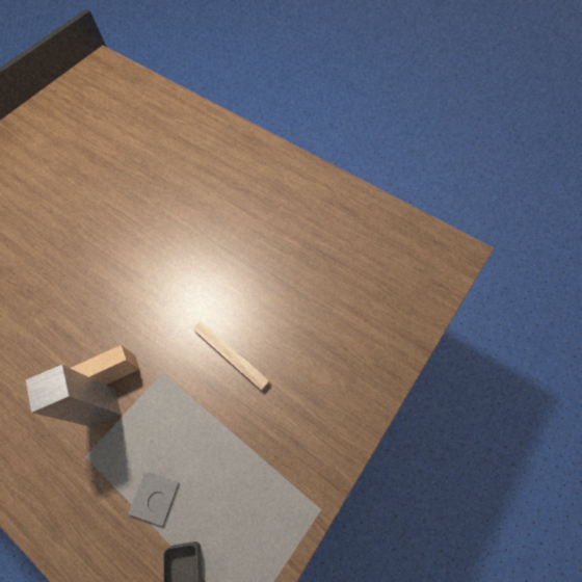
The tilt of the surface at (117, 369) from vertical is 1 degree.
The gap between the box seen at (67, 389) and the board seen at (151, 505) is 13.4 centimetres.
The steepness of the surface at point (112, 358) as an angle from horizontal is 1 degree.
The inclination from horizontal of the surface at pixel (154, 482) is 1 degree.
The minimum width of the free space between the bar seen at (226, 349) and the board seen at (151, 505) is 24.3 centimetres.
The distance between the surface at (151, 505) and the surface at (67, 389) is 29.9 centimetres.
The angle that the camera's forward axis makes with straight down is 25 degrees.
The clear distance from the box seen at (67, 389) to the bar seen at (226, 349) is 21.3 centimetres.
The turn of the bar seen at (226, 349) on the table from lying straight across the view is 41 degrees.
